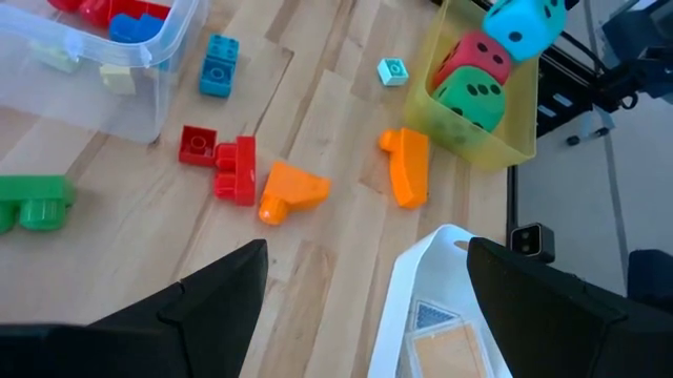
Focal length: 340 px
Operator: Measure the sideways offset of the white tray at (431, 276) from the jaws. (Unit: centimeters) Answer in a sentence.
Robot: Compared with the fingertips, the white tray at (431, 276) sits off to the side by 9.3 cm to the right.
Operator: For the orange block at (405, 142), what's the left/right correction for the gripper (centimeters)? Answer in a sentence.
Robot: Lining my fingers up with the orange block at (405, 142) takes a sideways move of 7.0 cm to the right.
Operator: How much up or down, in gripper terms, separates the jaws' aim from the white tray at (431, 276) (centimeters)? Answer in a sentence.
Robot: The vertical component of the white tray at (431, 276)'s offset from the gripper axis, in the wrist image, is 16.5 cm down.
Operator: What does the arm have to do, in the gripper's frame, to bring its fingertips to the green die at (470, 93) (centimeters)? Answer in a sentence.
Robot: Using the gripper's own axes, the move from the fingertips to the green die at (470, 93) is 15.3 cm to the right, 2.6 cm up and 34.8 cm forward.
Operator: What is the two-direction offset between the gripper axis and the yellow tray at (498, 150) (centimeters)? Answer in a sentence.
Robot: Aligning the claw with the yellow tray at (498, 150) in the gripper frame takes 19.5 cm to the right and 4.4 cm down.
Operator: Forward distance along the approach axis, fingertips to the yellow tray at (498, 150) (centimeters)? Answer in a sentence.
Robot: The forward distance from the fingertips along the approach axis to the yellow tray at (498, 150) is 33.6 cm.
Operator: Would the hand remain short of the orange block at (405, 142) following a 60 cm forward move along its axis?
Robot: no
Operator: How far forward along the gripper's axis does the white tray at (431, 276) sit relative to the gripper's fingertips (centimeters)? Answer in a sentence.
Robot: The approach-axis offset between the TCP and the white tray at (431, 276) is 23.2 cm.
